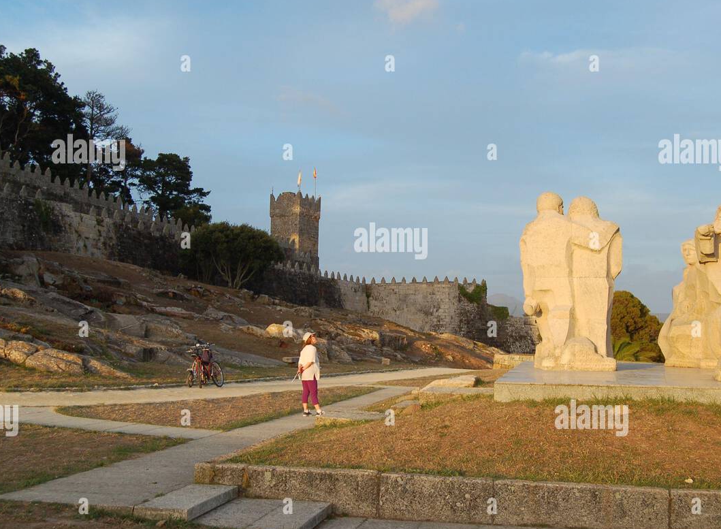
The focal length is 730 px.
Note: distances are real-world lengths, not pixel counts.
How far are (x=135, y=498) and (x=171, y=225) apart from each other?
3900 cm

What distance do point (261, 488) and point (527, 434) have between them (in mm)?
2296

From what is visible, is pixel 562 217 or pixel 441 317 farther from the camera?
pixel 441 317

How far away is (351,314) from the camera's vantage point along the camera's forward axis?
148 ft

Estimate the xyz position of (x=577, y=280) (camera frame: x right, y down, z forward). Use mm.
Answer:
(2818, 212, 9310)

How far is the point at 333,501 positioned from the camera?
5438 millimetres

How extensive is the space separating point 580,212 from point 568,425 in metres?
4.09

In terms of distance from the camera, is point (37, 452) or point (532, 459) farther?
point (37, 452)

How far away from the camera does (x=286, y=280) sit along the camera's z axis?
49053 millimetres

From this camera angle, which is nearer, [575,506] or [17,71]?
[575,506]

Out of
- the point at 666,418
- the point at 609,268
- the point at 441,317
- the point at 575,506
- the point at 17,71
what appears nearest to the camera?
the point at 575,506

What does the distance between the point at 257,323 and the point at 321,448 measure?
24.7 m

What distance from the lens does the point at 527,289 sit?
31.3 ft

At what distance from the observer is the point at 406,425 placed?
6865 millimetres

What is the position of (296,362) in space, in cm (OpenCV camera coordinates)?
(-191, 294, 2182)

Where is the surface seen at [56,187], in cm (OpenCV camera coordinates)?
(-1529, -387, 3725)

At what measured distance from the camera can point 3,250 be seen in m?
29.7

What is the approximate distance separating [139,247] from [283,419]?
3190 centimetres

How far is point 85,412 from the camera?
9883mm

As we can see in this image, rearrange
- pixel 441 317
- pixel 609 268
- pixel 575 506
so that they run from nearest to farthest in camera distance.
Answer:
pixel 575 506
pixel 609 268
pixel 441 317

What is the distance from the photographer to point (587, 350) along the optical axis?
8677mm

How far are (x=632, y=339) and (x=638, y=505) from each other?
25.8 meters

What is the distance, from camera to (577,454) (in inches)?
224
